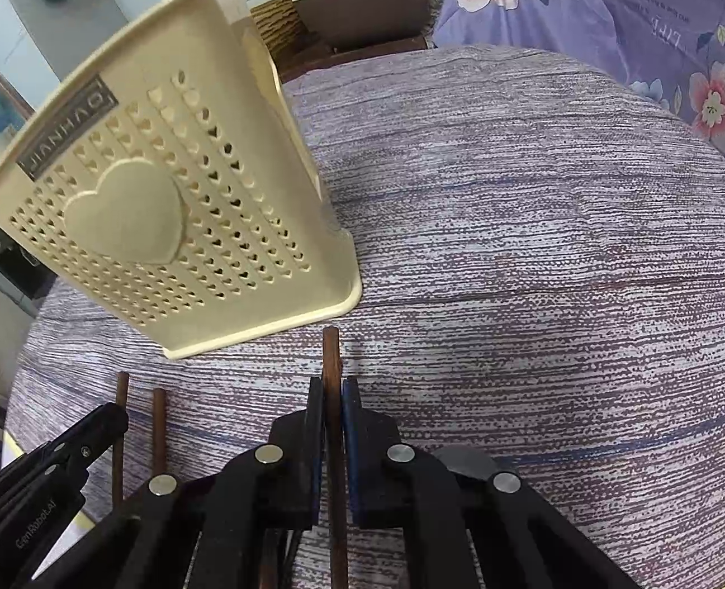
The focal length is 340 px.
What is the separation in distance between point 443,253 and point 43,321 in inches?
18.12

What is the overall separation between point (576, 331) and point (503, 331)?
0.04 metres

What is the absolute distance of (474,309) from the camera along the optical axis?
0.507 ft

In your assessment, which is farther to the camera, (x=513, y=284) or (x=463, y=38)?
(x=463, y=38)

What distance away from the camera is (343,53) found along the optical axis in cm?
50.1

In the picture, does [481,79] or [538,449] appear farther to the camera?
[481,79]

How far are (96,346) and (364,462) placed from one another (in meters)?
0.27

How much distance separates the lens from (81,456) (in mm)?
105

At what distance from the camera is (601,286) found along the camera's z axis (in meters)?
0.14

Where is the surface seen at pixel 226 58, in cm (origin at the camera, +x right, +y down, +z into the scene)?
(-3.6, -6.5, 7.3)

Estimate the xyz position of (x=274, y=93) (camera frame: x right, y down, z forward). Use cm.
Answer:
(-3.0, -7.3, 10.6)

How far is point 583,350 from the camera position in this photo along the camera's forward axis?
127 millimetres

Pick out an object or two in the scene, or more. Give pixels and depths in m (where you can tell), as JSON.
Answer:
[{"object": "small dark nameplate", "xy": [69, 132], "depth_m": 0.071}, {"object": "purple floral cloth", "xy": [667, 23]}, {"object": "cream utensil holder", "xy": [197, 252], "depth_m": 0.130}]

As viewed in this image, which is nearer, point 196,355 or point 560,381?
point 560,381

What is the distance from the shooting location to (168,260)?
127mm

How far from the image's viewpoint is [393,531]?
0.358 feet

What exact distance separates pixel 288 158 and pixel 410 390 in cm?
10.4

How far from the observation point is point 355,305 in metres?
0.17
